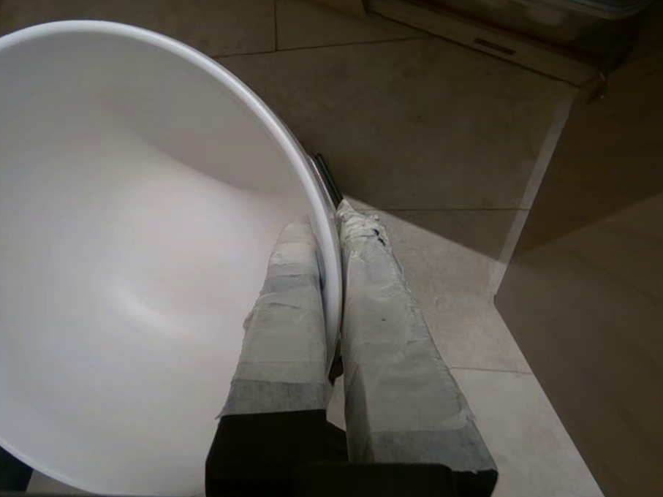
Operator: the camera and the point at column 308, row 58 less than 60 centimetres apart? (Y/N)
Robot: N
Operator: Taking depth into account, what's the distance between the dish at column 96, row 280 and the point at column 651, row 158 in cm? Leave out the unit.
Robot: 56.2
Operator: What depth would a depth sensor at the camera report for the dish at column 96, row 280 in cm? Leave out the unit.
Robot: 15.9
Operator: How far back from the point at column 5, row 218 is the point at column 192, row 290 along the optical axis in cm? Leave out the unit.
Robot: 2.9
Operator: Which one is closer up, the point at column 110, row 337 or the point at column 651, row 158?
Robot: point at column 110, row 337
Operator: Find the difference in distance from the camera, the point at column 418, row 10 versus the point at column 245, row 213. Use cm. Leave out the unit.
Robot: 68.6
